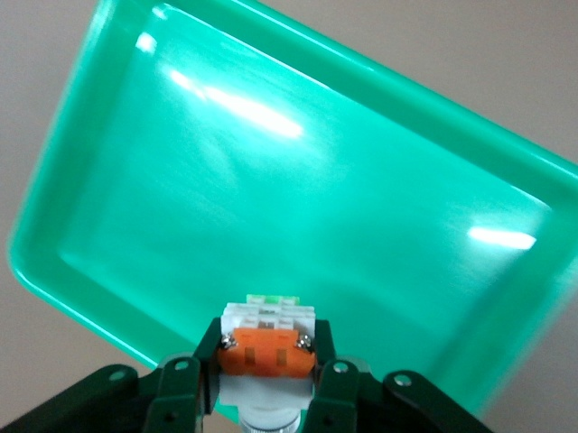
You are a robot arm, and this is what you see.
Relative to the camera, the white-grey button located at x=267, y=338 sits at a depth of 0.129 m.
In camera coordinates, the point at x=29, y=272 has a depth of 0.263 m.
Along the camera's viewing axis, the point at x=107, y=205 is 0.267 m out.
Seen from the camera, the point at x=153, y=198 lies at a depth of 0.260 m.
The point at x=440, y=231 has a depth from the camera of 0.231 m.
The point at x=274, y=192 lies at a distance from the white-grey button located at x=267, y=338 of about 0.132 m.
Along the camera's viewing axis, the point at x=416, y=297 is 0.239 m out.
